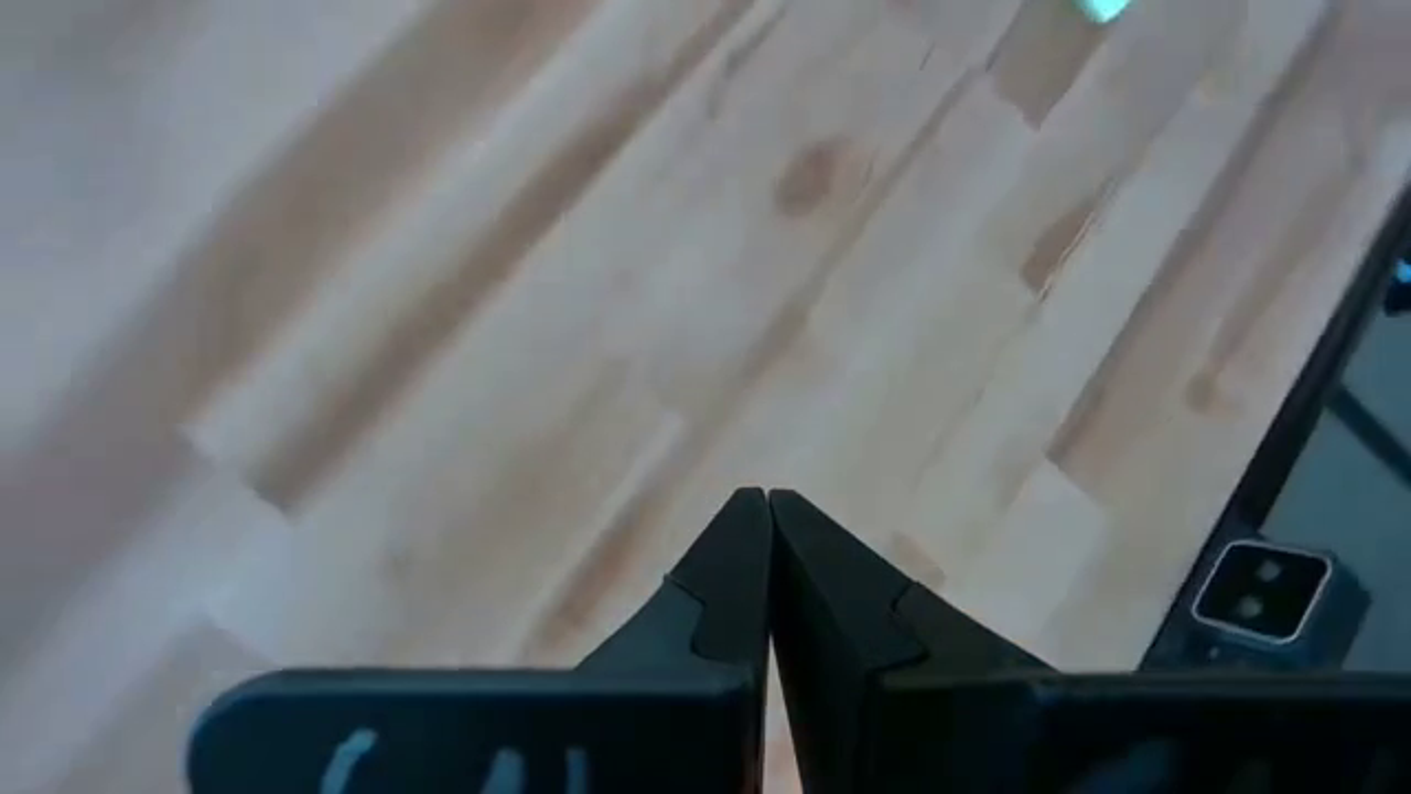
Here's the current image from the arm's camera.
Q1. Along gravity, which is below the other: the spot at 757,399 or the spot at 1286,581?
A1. the spot at 757,399

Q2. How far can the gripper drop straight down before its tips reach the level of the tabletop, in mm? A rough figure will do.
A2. approx. 167 millimetres

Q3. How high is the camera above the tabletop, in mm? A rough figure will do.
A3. approx. 272 millimetres

